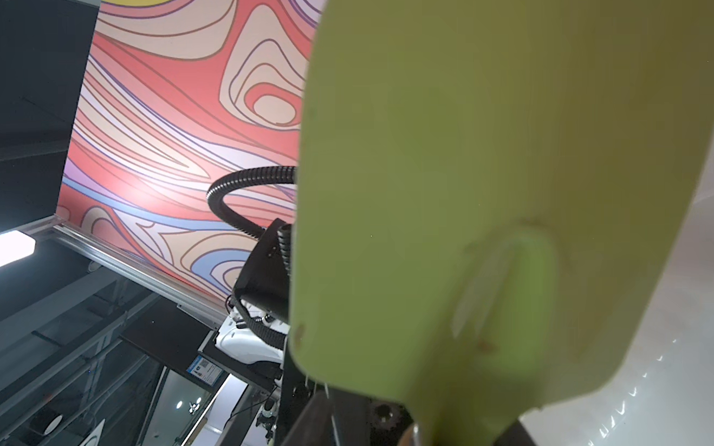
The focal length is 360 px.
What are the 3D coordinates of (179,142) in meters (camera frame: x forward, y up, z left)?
(0.765, 0.152, 0.343)

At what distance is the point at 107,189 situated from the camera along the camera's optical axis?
0.822m

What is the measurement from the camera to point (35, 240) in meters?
0.799

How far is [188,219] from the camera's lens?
0.809 metres

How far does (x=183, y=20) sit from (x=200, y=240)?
0.398 metres

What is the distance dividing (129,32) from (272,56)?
26.7 cm

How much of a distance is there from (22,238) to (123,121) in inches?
10.58

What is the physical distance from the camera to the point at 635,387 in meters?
0.342

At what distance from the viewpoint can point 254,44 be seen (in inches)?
27.10

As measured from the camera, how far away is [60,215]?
0.859 m

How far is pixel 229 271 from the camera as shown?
825 millimetres

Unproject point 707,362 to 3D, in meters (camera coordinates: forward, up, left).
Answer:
(0.283, -0.113, -0.303)

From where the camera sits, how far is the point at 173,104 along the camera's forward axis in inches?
29.33

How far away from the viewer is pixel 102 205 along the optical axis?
0.835 meters

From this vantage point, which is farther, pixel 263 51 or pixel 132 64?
pixel 132 64

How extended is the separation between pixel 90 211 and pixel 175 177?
20.8 cm

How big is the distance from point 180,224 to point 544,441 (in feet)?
2.447

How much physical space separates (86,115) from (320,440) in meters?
0.899

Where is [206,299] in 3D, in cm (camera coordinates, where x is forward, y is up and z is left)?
(85.2, -15.1, 32.0)
